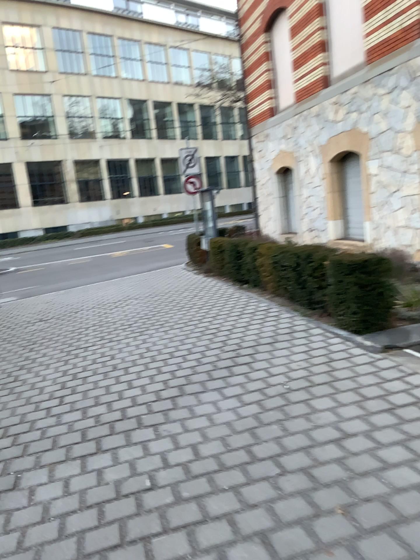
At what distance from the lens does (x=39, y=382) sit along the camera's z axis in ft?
14.6

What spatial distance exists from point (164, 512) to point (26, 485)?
97cm

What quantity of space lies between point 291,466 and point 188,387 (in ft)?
4.93

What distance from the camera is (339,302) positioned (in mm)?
4695

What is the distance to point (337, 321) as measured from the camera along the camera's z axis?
16.0 feet

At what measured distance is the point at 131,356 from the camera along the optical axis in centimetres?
489

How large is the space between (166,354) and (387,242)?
260cm

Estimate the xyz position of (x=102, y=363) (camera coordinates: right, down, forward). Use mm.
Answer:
(-1095, 920, 4797)

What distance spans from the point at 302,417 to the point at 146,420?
112 centimetres

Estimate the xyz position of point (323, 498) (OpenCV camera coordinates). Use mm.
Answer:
(551, 1080, 2234)

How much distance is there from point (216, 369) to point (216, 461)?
1.54 m

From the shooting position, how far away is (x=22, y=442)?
3316mm

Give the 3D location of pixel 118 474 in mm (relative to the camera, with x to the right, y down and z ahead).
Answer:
(-533, 1178, 2729)

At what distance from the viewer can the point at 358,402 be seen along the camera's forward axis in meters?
3.22

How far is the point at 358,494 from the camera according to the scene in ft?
7.34

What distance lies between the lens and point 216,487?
2.45 metres

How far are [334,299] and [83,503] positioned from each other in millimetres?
3125

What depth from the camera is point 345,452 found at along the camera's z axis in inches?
103
